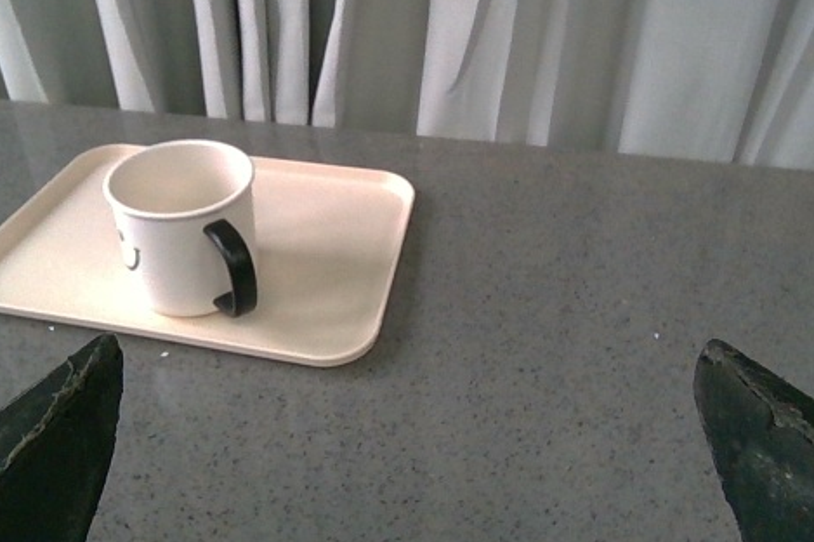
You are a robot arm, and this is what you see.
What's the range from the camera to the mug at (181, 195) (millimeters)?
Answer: approx. 484 millimeters
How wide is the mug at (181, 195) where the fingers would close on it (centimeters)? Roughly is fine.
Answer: approx. 8 centimeters
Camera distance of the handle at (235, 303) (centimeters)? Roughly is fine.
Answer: approx. 42 centimeters
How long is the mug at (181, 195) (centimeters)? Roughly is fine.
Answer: approx. 12 centimeters
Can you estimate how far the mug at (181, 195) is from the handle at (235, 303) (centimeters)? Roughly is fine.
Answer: approx. 10 centimeters
